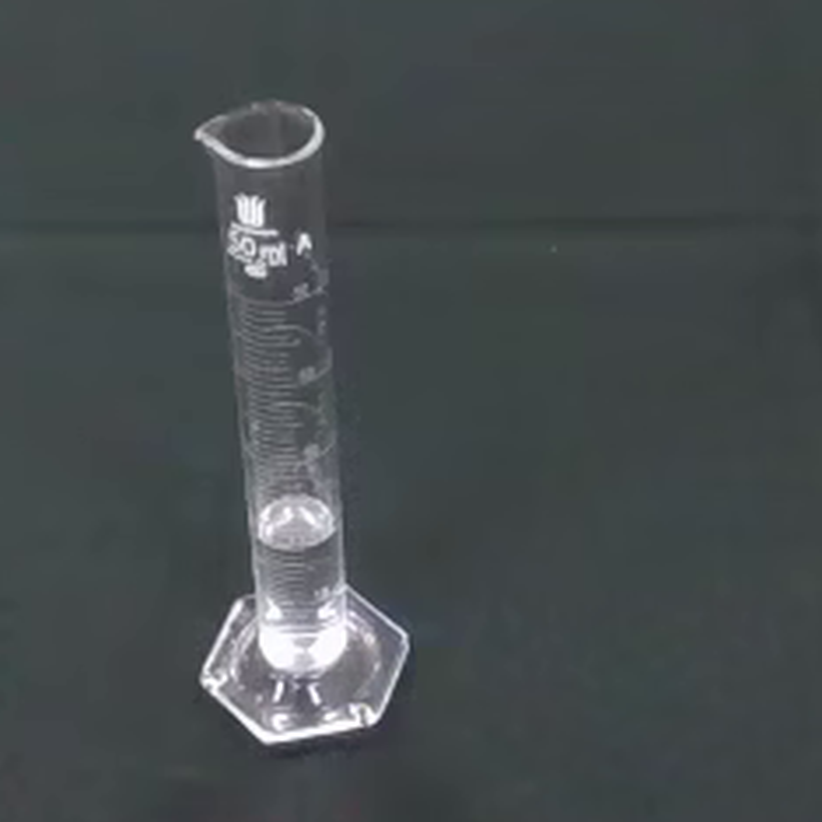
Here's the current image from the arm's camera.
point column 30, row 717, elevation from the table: 0.0 cm.
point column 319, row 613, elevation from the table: 3.4 cm.
